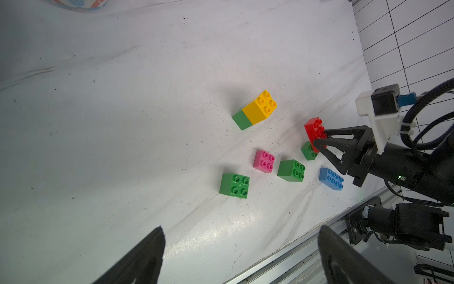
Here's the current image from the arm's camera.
Q: Is more or less of the blue brick @ 328,178 found on the photo's right half than on its left half?
A. less B. more
A: B
Q: A rope from the camera is just long enough to reach the blue brick @ 328,178. Would it reach the green cube @ 234,182 too?
A. no B. yes
A: B
